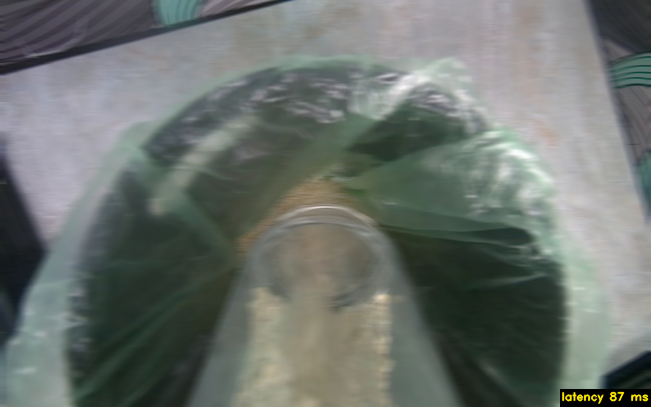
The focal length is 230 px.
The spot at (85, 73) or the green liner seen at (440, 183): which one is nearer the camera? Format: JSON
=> {"estimate": "green liner seen at (440, 183)"}
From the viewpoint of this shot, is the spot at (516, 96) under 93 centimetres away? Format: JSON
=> {"estimate": true}
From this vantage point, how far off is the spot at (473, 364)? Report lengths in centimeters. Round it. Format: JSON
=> {"estimate_cm": 7}
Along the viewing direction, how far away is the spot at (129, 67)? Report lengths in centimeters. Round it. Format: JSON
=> {"estimate_cm": 31}
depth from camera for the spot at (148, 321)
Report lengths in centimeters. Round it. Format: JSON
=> {"estimate_cm": 10}
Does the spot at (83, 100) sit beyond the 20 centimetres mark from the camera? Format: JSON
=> {"estimate": true}
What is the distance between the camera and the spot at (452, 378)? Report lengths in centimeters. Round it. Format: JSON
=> {"estimate_cm": 8}
